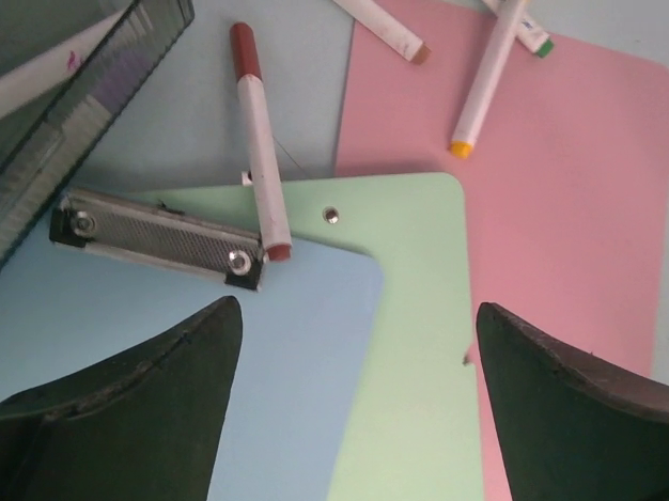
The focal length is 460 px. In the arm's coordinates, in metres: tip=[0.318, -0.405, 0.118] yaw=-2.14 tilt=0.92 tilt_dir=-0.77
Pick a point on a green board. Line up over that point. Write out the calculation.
Green board: pixel (407, 470)
Where the gripper would land: (315, 296)
Gap right in the picture ≈ 0.052 m
Gap up in the picture ≈ -0.098 m
Picture right, in the arm's axes = (cos(yaw), sin(yaw)) = (cos(-2.14), sin(-2.14)) = (-0.539, -0.842)
Picture up, in the arm's axes = (-sin(yaw), cos(yaw)) = (0.842, -0.539)
Move = gap right × picture right + gap up × picture up = 0.052 × (-0.539, -0.842) + (-0.098) × (0.842, -0.539) = (-0.111, 0.009) m
Target = tip + move = (0.318, -0.405) + (-0.111, 0.009) = (0.207, -0.396) m
Distance to move = √((-0.111)² + 0.009²) = 0.111 m
Lined up before moving (within 0.02 m)? 0.111 ≥ 0.02, so no
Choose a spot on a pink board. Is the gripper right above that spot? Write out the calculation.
Pink board: pixel (564, 173)
Where the gripper would land: (315, 296)
Gap right in the picture ≈ 0.155 m
Gap up in the picture ≈ 0.072 m
Picture right, in the arm's axes = (cos(yaw), sin(yaw)) = (cos(-2.14), sin(-2.14)) = (-0.539, -0.842)
Picture up, in the arm's axes = (-sin(yaw), cos(yaw)) = (0.842, -0.539)
Move = gap right × picture right + gap up × picture up = 0.155 × (-0.539, -0.842) + 0.072 × (0.842, -0.539) = (-0.023, -0.169) m
Target = tip + move = (0.318, -0.405) + (-0.023, -0.169) = (0.295, -0.574) m
Distance to move = √((-0.023)² + (-0.169)²) = 0.171 m
Lined up (within 0.02 m)? 0.171 ≥ 0.02, so no
